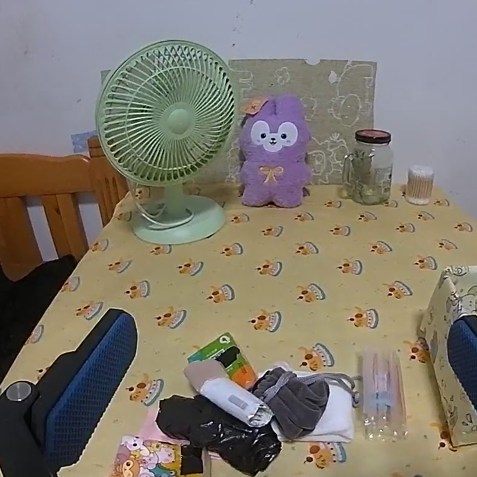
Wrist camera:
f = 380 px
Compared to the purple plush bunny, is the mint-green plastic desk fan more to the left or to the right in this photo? Left.
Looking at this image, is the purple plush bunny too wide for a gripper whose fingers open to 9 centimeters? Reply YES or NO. YES.
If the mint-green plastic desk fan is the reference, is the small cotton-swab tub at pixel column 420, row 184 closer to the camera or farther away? Farther.
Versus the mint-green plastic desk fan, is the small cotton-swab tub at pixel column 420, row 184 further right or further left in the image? Right.
